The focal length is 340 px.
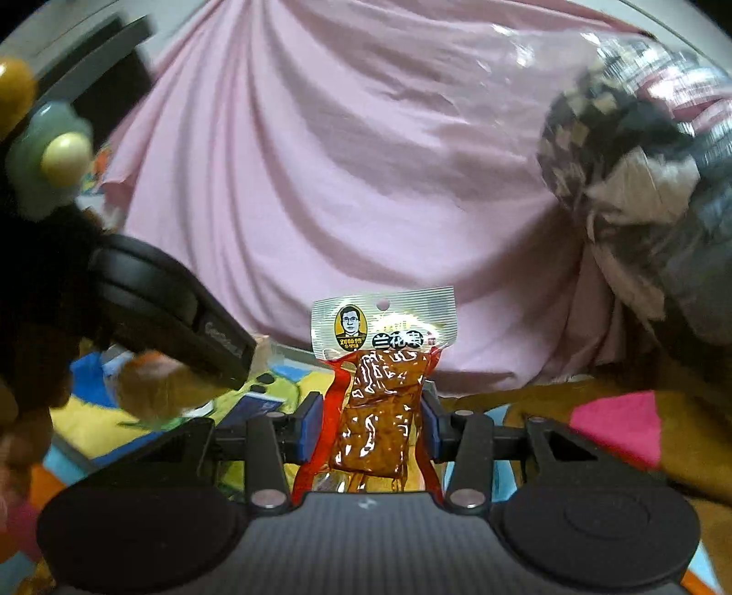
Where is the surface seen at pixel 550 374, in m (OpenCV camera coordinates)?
(0.243, 0.076, 0.405)

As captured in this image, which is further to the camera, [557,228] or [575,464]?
[557,228]

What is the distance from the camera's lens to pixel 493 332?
0.43m

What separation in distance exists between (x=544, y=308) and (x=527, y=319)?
0.04 m

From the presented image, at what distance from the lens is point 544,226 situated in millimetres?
441

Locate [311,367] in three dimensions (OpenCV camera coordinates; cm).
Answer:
(-6.8, 5.9, 39.4)

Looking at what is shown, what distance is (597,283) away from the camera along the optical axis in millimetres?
418

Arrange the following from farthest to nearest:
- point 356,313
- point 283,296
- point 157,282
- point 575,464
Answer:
point 283,296, point 356,313, point 157,282, point 575,464

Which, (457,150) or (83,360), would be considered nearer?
(83,360)

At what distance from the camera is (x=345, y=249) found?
1.505 feet

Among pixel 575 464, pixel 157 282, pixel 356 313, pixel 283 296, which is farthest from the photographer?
pixel 283 296

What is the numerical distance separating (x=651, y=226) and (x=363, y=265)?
0.36m

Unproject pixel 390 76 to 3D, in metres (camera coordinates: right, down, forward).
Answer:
(0.036, -0.421, 0.484)

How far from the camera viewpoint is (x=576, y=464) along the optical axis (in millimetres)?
60

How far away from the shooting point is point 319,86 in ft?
1.54

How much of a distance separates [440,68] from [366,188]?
26.1 cm

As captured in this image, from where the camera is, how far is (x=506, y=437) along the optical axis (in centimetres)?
8.5

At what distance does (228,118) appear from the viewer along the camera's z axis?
0.49 meters

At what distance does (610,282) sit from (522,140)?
23.8 centimetres

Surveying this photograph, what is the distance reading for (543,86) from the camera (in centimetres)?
32.3

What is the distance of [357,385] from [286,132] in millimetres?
487

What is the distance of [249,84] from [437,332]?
1.996ft

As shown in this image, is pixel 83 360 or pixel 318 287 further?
pixel 318 287
